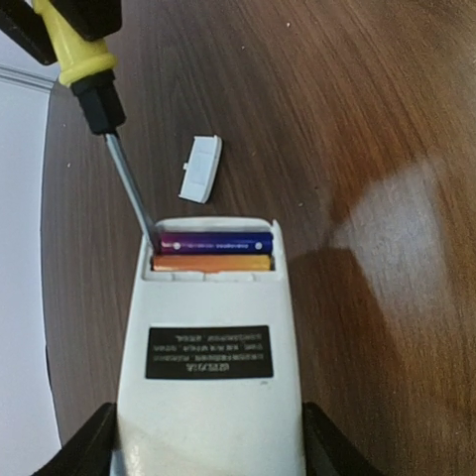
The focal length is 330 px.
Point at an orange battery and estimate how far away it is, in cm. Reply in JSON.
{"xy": [207, 263], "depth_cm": 11.9}
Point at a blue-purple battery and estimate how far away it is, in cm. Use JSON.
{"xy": [174, 242], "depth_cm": 12.6}
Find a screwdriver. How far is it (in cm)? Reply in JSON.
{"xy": [86, 61], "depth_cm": 8.1}
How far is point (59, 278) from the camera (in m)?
0.469
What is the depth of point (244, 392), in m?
0.086
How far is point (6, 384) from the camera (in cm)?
47.2
